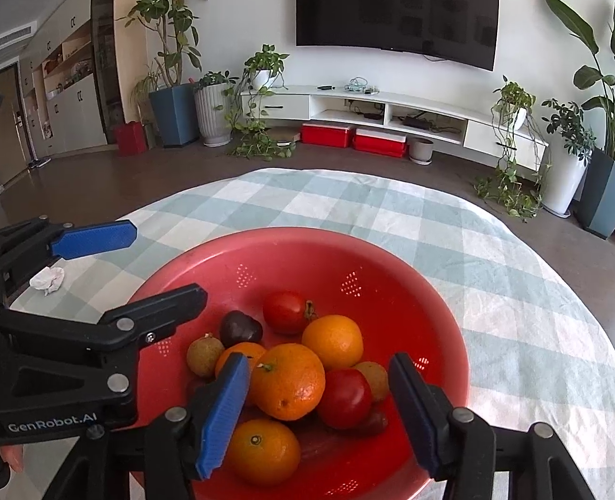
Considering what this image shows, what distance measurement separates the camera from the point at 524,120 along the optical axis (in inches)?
52.08

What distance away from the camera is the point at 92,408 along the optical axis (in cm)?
5.9

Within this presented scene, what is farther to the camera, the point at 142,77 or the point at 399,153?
the point at 142,77

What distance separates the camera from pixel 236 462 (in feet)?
0.351

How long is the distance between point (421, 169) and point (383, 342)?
176.8 centimetres

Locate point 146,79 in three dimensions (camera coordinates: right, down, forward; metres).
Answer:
(-1.475, -1.616, 2.077)

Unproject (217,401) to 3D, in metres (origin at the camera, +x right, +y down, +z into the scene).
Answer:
(-0.029, 0.046, 0.079)

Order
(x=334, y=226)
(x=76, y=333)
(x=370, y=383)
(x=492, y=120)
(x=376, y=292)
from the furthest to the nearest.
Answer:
1. (x=492, y=120)
2. (x=334, y=226)
3. (x=376, y=292)
4. (x=370, y=383)
5. (x=76, y=333)

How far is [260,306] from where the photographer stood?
8.56 inches

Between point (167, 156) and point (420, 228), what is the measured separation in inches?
90.63

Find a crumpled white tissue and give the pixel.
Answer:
[47, 279]

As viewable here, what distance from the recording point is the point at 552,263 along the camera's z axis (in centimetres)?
102.5

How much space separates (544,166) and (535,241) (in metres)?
0.604

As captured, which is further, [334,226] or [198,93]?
[198,93]

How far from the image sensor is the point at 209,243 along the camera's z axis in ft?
0.661

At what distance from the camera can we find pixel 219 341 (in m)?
0.179

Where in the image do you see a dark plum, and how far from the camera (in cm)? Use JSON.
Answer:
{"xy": [240, 327], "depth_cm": 18.3}

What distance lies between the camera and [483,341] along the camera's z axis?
0.193 m

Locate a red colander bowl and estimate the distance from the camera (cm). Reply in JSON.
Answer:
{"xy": [435, 324], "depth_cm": 14.8}

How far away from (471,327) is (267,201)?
275 millimetres
